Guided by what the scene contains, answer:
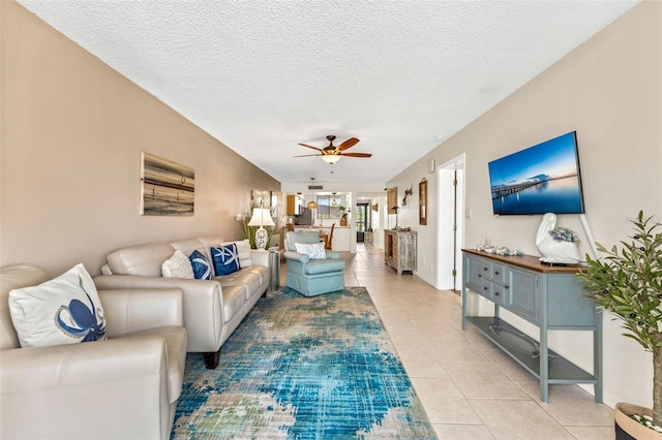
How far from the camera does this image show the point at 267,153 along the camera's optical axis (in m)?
5.00

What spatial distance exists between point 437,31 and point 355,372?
250cm

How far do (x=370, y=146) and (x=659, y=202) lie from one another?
3410 mm

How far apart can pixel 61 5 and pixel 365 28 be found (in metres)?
1.80

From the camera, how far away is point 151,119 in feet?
8.94

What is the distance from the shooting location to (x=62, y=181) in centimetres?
184

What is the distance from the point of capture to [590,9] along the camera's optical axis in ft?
5.26

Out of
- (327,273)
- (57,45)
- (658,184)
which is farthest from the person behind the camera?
(327,273)

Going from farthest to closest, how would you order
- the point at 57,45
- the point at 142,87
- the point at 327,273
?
the point at 327,273 → the point at 142,87 → the point at 57,45

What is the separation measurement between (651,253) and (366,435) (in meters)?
1.70

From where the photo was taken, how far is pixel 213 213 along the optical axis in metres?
4.16

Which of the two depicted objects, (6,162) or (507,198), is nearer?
(6,162)

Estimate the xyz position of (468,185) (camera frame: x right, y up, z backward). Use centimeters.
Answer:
(177, 45, -351)

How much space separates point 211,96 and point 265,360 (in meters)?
2.55

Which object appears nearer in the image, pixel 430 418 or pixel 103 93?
pixel 430 418

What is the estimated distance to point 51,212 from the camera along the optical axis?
5.79 ft

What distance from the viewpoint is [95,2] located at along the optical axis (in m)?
1.55

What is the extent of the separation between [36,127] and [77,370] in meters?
1.50

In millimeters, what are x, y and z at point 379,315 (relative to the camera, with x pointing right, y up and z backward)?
(602, -1198, -3396)

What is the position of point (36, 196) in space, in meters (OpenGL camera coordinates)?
(-1.82, 0.14, -1.68)

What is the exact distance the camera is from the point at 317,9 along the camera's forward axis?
1580 millimetres

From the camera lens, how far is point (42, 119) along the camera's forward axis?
66.9 inches

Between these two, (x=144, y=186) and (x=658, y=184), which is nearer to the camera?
(x=658, y=184)
